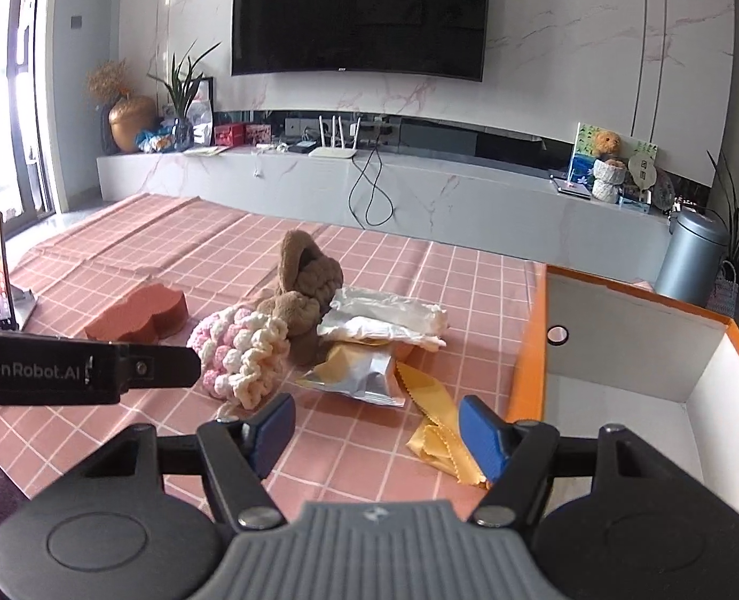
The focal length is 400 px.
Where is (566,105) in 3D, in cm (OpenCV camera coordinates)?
(82.8, -83.3, 140.6)

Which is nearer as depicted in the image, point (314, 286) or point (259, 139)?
point (314, 286)

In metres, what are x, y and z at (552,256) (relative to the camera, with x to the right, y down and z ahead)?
(0.744, -0.180, 1.506)

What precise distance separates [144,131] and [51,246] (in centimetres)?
174.4

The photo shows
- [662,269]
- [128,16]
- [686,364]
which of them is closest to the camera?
[686,364]

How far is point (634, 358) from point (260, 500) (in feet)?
1.258

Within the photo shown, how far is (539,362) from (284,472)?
0.195m

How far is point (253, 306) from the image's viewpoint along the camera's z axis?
0.450 meters

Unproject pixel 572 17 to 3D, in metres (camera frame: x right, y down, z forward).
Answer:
(0.837, -1.189, 1.199)

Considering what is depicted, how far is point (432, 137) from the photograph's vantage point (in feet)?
5.535

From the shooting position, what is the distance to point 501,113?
1525 mm

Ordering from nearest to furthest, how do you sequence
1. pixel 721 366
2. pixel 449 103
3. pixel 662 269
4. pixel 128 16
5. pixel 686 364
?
pixel 721 366, pixel 686 364, pixel 662 269, pixel 449 103, pixel 128 16

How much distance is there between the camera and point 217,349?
0.321 m

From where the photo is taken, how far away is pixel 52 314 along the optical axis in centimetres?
42.3

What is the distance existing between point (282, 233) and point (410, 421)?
43.5 cm

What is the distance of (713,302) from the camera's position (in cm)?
119.7

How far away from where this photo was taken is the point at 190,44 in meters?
1.752

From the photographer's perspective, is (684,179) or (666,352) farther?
(684,179)

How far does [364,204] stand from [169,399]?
4.686 feet

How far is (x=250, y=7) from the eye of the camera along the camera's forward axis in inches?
58.60

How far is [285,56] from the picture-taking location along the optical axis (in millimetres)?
1581

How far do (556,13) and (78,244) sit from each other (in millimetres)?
1827

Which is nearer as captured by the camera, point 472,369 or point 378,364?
point 378,364
